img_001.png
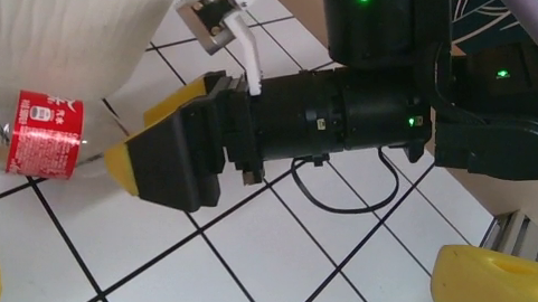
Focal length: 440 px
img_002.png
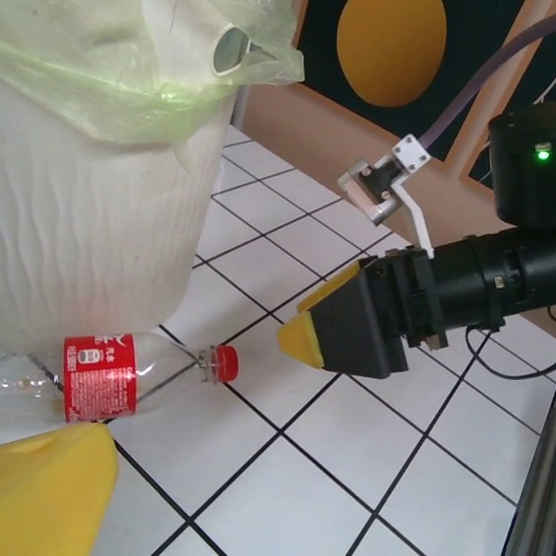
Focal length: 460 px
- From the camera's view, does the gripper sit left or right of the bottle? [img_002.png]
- Right.
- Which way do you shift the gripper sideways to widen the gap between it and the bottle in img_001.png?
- Right.
